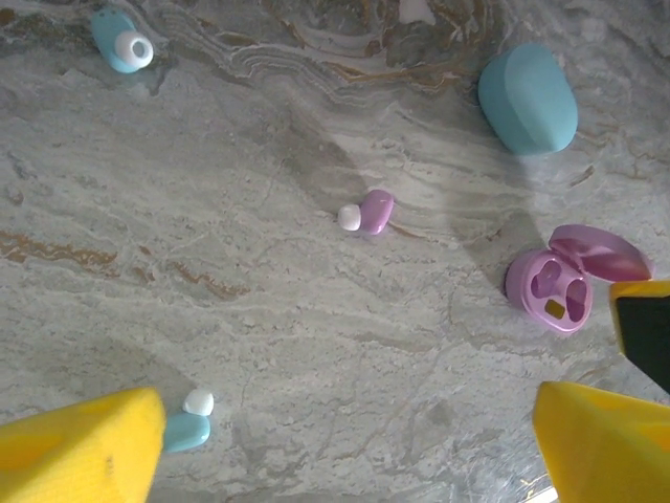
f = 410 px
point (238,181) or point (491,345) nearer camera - point (238,181)
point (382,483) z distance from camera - 21.4cm
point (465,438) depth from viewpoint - 23.4cm
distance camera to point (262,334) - 18.5cm
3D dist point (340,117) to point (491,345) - 15.3cm
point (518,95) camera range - 20.4cm
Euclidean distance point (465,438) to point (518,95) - 18.8cm
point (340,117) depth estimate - 19.4cm
